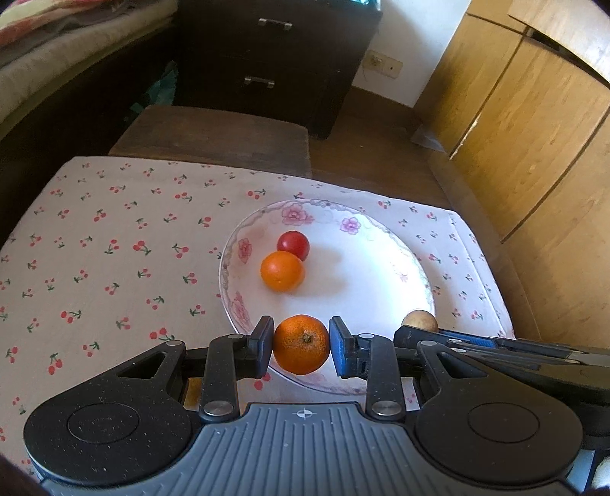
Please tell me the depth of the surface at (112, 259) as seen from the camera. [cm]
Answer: 20.7
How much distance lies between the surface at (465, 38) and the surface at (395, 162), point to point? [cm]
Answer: 66.0
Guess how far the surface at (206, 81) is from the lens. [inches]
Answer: 27.8
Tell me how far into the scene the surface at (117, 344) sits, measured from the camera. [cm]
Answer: 16.9
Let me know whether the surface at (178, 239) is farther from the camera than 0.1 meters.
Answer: Yes.
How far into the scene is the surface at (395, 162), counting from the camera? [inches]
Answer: 39.5
